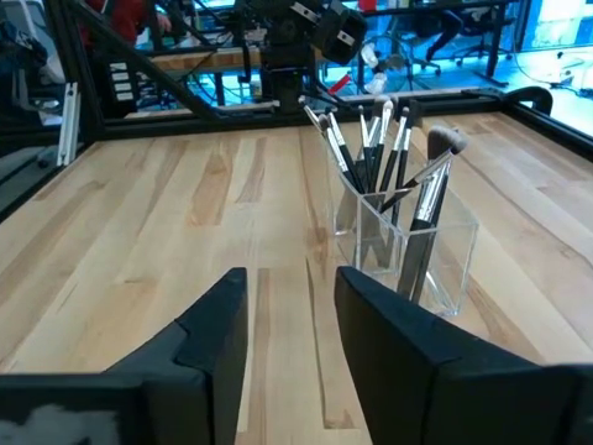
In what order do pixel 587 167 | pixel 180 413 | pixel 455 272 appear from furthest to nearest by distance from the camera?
pixel 587 167
pixel 455 272
pixel 180 413

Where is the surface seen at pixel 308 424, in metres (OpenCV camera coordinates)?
(0.006, 0.115, 0.230)

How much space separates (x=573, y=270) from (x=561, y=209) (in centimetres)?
10.7

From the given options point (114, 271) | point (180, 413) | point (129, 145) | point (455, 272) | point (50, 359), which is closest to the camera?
point (180, 413)

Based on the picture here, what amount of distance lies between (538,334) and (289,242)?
21.0 centimetres

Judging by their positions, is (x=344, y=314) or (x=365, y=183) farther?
(x=365, y=183)

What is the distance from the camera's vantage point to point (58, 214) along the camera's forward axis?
46.8cm

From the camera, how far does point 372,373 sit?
0.278 feet

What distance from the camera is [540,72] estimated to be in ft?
13.870

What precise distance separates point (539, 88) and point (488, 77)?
13.807ft

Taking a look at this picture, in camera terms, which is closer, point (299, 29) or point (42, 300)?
point (42, 300)

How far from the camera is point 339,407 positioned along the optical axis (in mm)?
240

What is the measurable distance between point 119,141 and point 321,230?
484 mm

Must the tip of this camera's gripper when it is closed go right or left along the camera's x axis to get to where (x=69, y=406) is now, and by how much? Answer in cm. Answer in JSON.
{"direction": "left", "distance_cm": 2.0}

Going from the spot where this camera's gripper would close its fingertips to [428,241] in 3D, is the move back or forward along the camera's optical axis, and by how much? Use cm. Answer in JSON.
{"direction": "forward", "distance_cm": 17.8}

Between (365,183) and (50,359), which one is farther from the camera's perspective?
(365,183)

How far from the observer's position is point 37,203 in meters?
0.499

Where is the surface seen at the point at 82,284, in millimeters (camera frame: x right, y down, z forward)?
(-194, 57, 346)

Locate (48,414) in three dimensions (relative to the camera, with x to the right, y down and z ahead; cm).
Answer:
(-2.2, 1.7, 3.3)

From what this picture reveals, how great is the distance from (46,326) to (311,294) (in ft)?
0.702

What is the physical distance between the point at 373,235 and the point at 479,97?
0.550 m

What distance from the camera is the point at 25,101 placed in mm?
806

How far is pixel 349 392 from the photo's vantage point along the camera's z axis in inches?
9.78

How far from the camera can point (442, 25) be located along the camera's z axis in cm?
420.2

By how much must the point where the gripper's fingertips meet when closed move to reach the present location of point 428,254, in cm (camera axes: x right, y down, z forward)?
(9.1, 0.4, 18.0)

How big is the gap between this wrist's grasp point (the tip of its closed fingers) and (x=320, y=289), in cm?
22.6

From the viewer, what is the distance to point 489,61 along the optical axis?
4387mm
